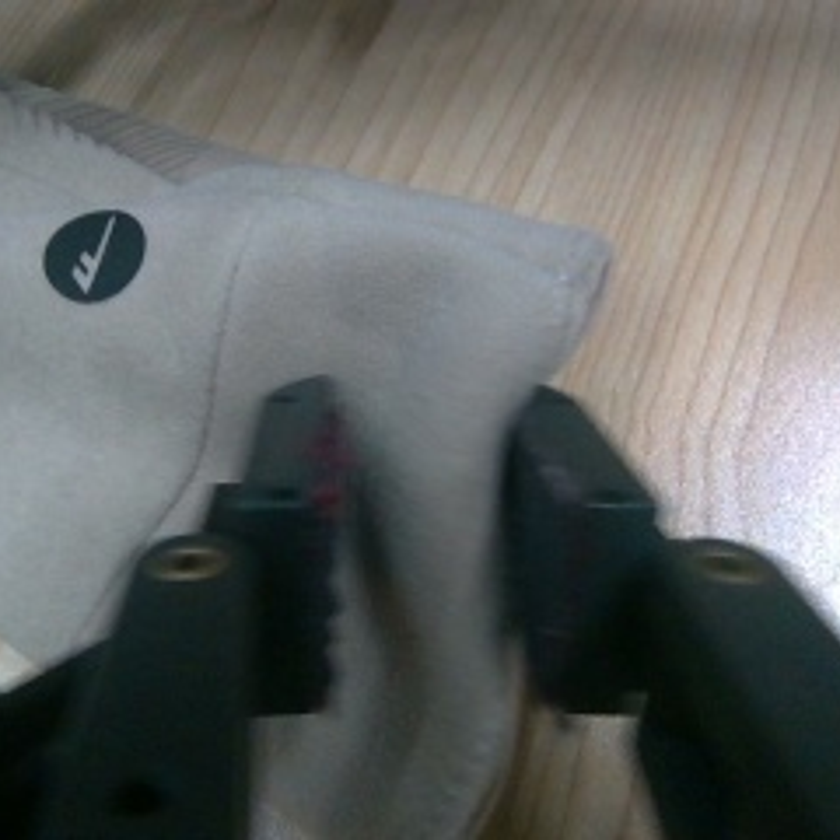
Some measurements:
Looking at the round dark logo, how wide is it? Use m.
0.015m

